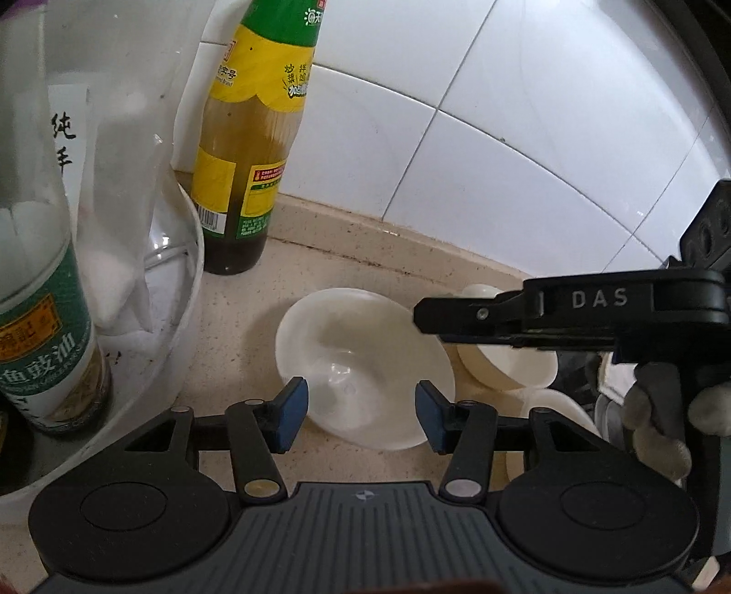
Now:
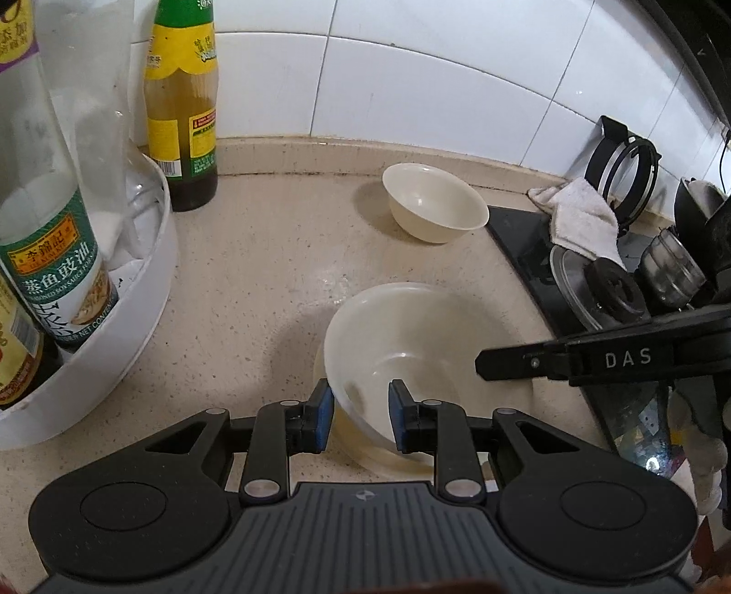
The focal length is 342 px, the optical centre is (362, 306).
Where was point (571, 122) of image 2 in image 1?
[642, 258]
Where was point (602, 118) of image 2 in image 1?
[669, 257]
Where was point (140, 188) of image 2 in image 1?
[166, 240]
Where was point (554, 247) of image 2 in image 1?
[600, 396]
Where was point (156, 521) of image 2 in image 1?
on the gripper
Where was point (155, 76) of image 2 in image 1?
[223, 96]
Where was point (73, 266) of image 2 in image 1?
[50, 365]
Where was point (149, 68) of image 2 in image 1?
[217, 83]
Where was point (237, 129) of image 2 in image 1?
[302, 187]
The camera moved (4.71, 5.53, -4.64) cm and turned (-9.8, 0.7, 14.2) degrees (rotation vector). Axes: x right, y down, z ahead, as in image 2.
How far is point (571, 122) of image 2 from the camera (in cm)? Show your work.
In image 1: (642, 258)
Lens distortion: too large to triangulate
Estimated depth ≈ 40.6 cm
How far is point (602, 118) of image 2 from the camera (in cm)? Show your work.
In image 1: (669, 257)
Lens distortion: too large to triangulate
Estimated depth ≈ 40.0 cm
